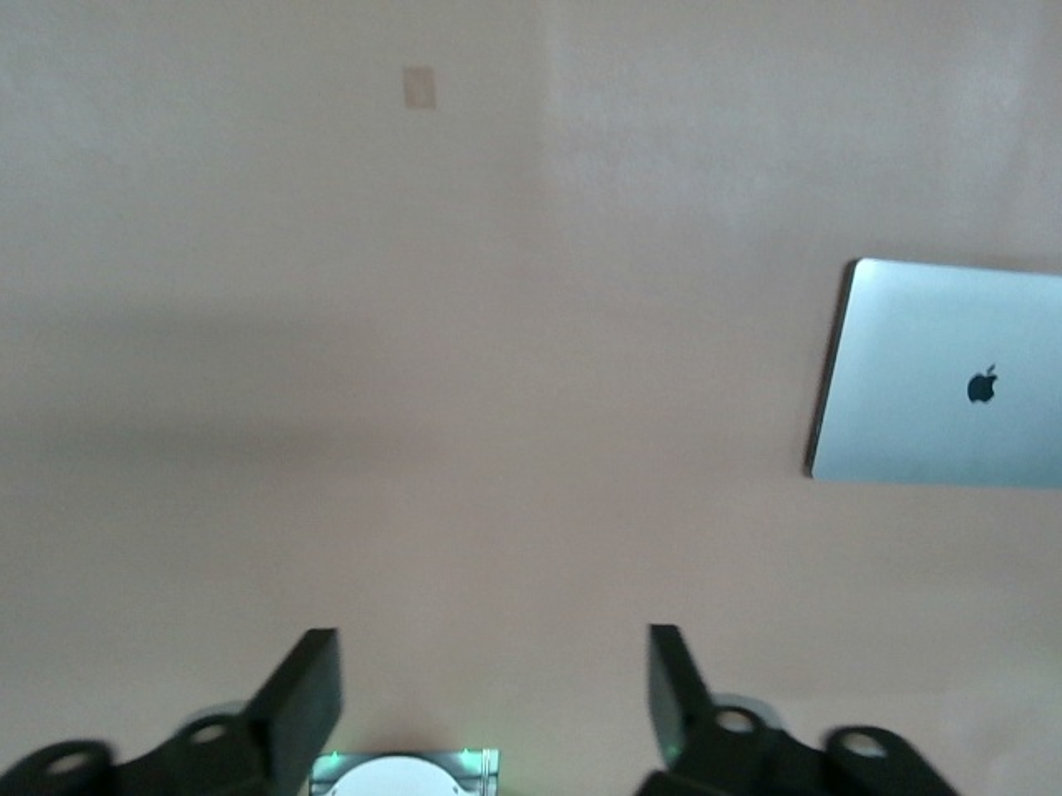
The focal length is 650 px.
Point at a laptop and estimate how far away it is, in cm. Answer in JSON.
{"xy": [941, 385], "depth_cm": 60.7}
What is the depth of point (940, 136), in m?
0.545
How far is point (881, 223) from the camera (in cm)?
56.2
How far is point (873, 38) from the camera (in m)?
0.517
